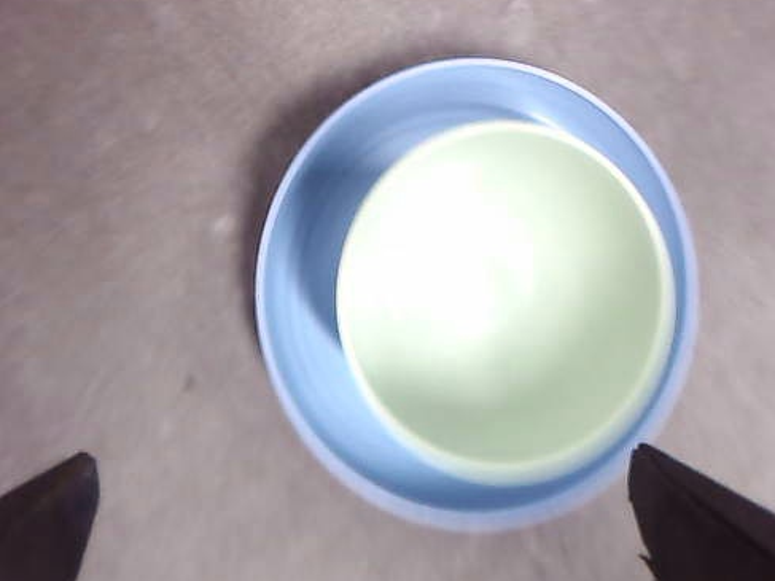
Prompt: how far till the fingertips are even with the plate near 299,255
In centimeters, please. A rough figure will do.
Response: The plate near 299,255 is 19 cm ahead.

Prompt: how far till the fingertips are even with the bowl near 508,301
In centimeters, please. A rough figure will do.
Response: The bowl near 508,301 is 21 cm ahead.

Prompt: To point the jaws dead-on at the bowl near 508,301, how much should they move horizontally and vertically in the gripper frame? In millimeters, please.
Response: Move 65 mm to the right and 49 mm down.

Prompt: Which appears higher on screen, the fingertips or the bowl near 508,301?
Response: The bowl near 508,301 is higher in the photo.

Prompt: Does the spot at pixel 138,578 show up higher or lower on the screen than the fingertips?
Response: In the picture, the spot at pixel 138,578 appears lower than the fingertips.

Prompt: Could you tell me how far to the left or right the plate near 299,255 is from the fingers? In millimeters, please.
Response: My estimate is 29 mm to the left.

